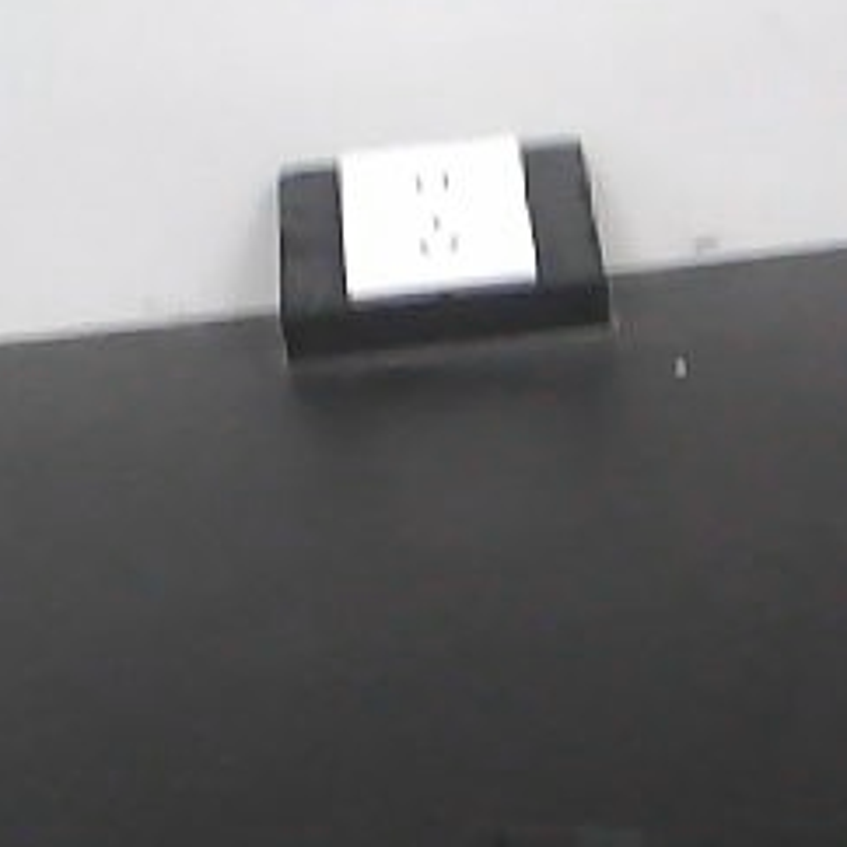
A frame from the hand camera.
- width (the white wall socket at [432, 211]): 0.08 m
